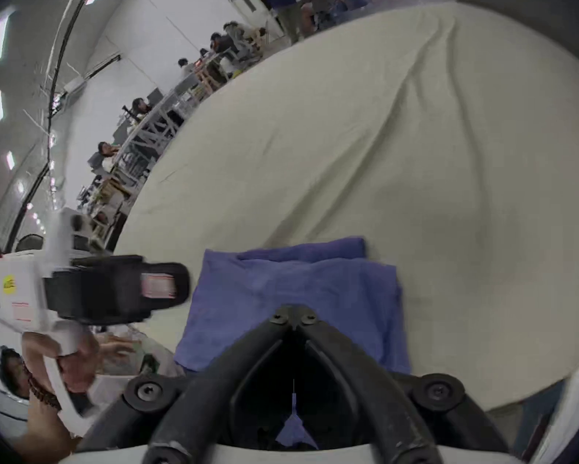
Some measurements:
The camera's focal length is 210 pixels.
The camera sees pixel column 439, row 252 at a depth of 16.4 cm.
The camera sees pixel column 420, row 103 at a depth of 24.7 cm.
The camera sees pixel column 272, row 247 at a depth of 27.6 cm.
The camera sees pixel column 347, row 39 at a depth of 55.4 cm.
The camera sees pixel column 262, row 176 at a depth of 36.8 cm.
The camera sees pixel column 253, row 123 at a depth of 52.0 cm.
